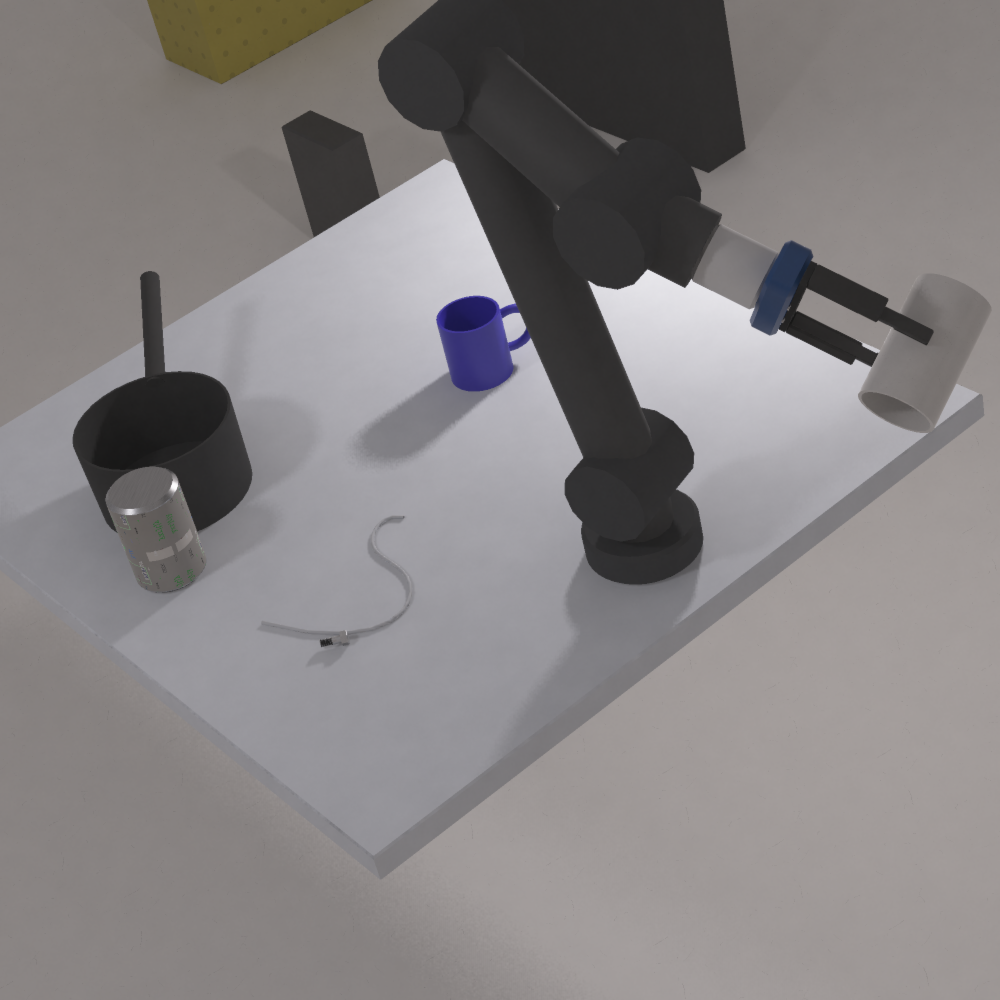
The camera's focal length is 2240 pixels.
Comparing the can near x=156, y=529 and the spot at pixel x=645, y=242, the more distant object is the can near x=156, y=529.
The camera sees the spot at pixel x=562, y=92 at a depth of 4.54 m.
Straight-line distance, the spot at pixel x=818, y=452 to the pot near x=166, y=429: 0.71 m.
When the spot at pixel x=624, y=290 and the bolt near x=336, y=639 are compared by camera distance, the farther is the spot at pixel x=624, y=290.
